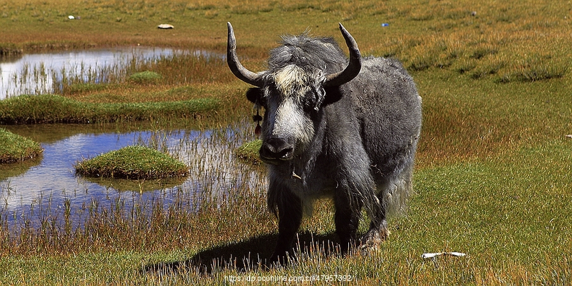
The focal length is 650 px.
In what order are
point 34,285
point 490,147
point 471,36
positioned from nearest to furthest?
point 34,285 < point 490,147 < point 471,36

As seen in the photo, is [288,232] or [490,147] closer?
[288,232]

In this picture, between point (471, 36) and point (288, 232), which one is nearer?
point (288, 232)

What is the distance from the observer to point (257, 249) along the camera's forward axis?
7996mm

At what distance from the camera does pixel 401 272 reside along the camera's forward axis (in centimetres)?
548

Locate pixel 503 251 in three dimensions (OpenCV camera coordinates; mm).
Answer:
(2317, 1153, 6867)

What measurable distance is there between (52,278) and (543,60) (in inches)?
610

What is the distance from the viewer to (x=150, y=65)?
25.6 m

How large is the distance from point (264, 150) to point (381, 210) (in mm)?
2484

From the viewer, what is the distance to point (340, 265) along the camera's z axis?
19.5 feet

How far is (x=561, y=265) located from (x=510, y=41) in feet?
59.5

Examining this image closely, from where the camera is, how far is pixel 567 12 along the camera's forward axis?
96.6 feet

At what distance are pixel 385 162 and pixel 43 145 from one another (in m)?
10.1

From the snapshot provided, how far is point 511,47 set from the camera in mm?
20656

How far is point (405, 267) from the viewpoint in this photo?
5.70 meters

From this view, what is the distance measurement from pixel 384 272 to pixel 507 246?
209 centimetres

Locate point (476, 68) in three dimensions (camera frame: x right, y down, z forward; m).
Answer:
(5.72, -2.22, 19.38)

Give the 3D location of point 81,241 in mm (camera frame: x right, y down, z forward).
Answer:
(-2727, 1315, 8586)

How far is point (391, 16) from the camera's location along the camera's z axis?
129 ft

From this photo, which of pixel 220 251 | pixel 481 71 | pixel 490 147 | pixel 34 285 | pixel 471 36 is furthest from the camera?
pixel 471 36

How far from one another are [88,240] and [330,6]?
38536 mm

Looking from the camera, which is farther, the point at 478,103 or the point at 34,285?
the point at 478,103

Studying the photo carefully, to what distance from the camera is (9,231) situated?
918 cm
